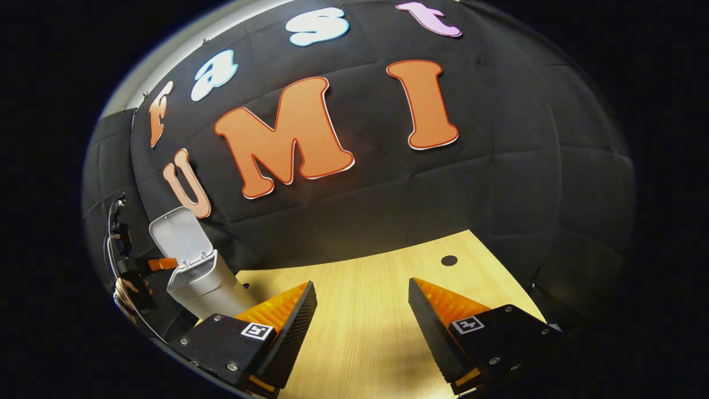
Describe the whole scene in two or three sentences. A fisheye view looks over a light wooden table, with two black and orange gripper fingers reaching in from the bottom. Behind the table, a dark cloth backdrop carries large cut-out letters reading "Fast UMI". A pale grey bin with its lid open stands on the left, near some dark equipment.
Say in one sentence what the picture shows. The picture shows a gripper's two fingers over a light wooden table, in front of a black backdrop decorated with big colourful letters and beside an open-lidded bin.
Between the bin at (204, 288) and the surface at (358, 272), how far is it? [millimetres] 534
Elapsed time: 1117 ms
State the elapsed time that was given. 1117 ms
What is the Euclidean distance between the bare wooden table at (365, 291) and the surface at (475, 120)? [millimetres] 759
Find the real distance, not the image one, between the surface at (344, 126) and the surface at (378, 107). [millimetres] 127
